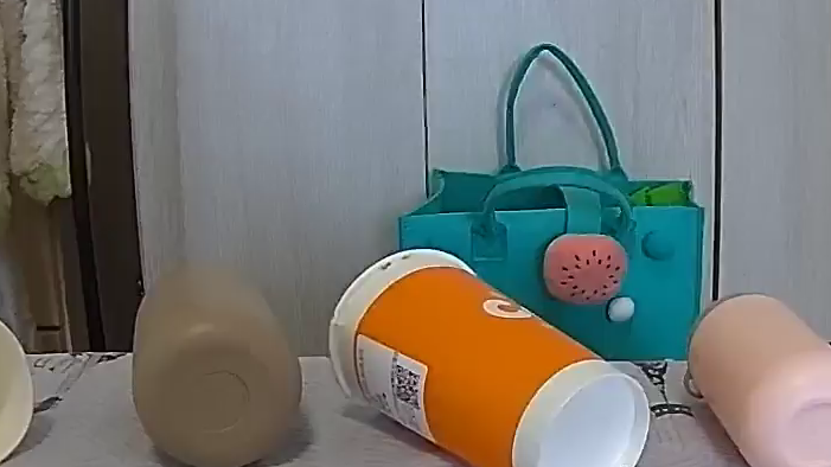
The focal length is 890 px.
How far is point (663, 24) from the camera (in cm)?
99.2
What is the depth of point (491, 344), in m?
0.345
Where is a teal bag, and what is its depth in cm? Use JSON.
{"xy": [499, 219], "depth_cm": 81.3}
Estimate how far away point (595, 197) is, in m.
0.853
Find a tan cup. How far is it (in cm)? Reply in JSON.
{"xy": [216, 370], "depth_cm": 34.1}
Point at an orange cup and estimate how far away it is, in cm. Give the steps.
Pixel: (433, 349)
Edge pixels: (449, 451), (527, 311)
Size in pixels = sqrt((527 - 449)^2 + (451 - 311)^2) = 160 px
Physical size ≈ 6.5 cm
Depth = focal length * physical size / size in pixels = 890 * 6.5 / 160 = 36.2 cm
